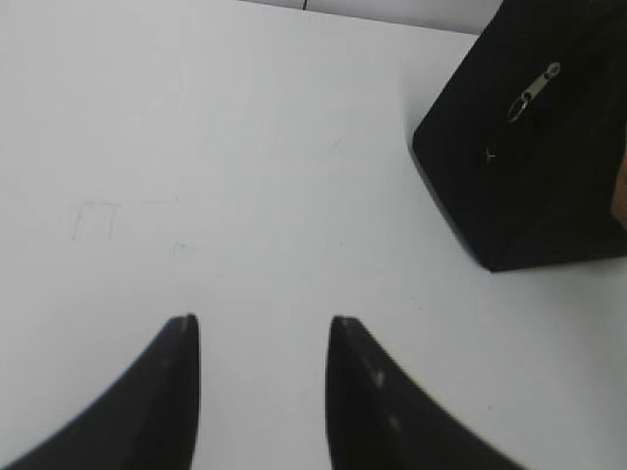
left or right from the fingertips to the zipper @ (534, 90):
Right
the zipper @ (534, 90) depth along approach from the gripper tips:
12 in
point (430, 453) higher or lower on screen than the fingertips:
Lower
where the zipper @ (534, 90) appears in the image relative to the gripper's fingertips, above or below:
Above
